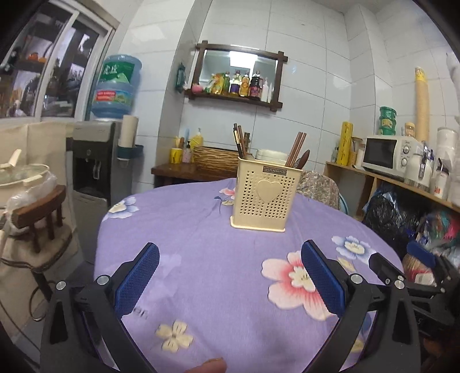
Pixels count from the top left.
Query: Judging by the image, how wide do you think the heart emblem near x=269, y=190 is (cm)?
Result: Around 5.4cm, I'd say.
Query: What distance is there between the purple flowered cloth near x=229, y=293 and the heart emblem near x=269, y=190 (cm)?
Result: It comes to 23.1cm.
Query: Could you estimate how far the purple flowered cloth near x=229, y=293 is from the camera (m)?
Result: The purple flowered cloth near x=229, y=293 sits about 0.206m away.
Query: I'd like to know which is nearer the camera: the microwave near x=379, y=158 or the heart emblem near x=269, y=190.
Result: Going with the heart emblem.
